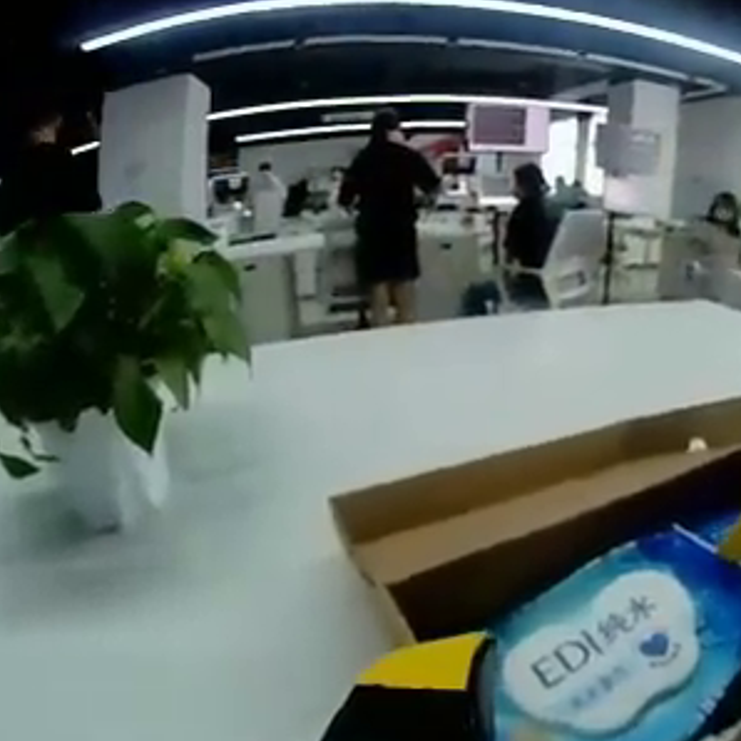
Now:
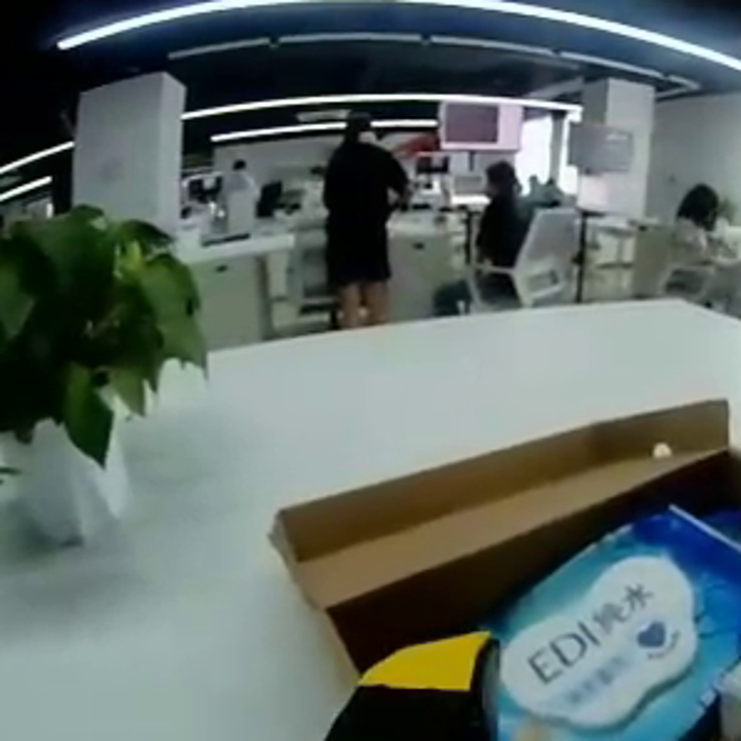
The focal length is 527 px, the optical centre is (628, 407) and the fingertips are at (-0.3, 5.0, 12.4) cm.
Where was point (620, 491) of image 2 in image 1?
[659, 480]
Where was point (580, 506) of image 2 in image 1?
[622, 494]
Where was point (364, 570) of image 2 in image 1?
[418, 552]
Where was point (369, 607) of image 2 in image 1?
[427, 584]
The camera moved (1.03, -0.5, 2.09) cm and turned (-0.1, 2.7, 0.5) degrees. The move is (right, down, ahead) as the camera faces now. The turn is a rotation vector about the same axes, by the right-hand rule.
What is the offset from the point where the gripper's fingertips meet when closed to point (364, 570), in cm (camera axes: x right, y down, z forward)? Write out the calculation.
Match in image 1: (418, 552)
Lens distortion: too large to triangulate
Depth ~ 24.8 cm
Right of the camera ~ -14.2 cm
Down from the camera ~ 8.8 cm
Offset = (right, down, depth) - fingertips = (-14.2, 8.8, 24.8) - (-0.3, 5.0, 12.4) = (-13.9, 3.8, 12.4) cm
Between the fingers? no
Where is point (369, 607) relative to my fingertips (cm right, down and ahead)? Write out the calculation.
Match in image 1: (427, 584)
Lens distortion: too large to triangulate
Depth ~ 21.1 cm
Right of the camera ~ -12.1 cm
Down from the camera ~ 9.3 cm
Offset = (right, down, depth) - fingertips = (-12.1, 9.3, 21.1) - (-0.3, 5.0, 12.4) = (-11.8, 4.3, 8.7) cm
Between the fingers? no
